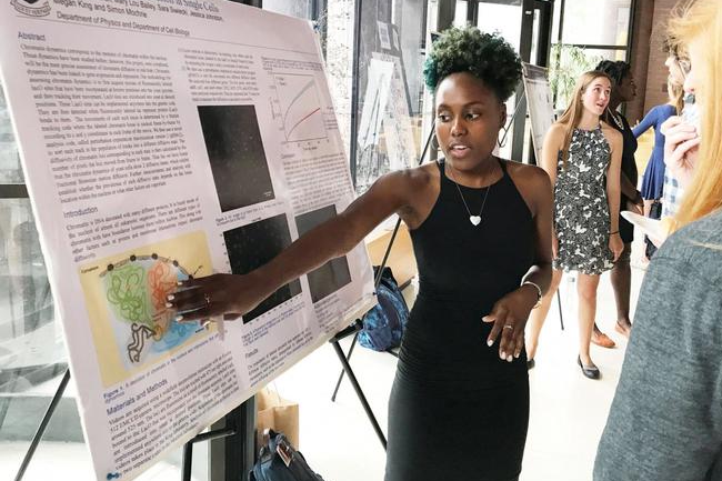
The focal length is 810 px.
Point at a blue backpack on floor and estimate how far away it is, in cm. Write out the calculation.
Position in the image: (384, 316)
Endpoints: (378, 350), (391, 270)
Apparent size = sqrt((391 - 378)^2 + (350 - 270)^2) = 81 px
Physical size: about 45.1 cm
Distance = focal length * physical size / apparent size = 810 * 45.1 / 81 = 451.0 cm
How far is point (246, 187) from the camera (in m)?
2.267
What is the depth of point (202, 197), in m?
2.144
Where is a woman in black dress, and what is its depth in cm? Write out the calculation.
Position in the image: (625, 193)
Endpoints: (612, 347), (621, 60)
Apparent size = sqrt((621 - 612)^2 + (347 - 60)^2) = 287 px
Physical size: about 164.2 cm
Distance = focal length * physical size / apparent size = 810 * 164.2 / 287 = 463.4 cm
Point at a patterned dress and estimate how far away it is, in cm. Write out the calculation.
Position in the image: (583, 206)
Endpoints: (582, 272), (584, 130)
Apparent size = sqrt((584 - 582)^2 + (272 - 130)^2) = 142 px
Physical size: about 73.9 cm
Distance = focal length * physical size / apparent size = 810 * 73.9 / 142 = 421.5 cm
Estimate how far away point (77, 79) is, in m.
1.924
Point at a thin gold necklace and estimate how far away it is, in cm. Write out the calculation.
Position in the image: (459, 190)
Endpoints: (445, 164), (480, 222)
Apparent size = sqrt((480 - 445)^2 + (222 - 164)^2) = 68 px
Physical size: about 20.0 cm
Distance = focal length * physical size / apparent size = 810 * 20.0 / 68 = 238.2 cm
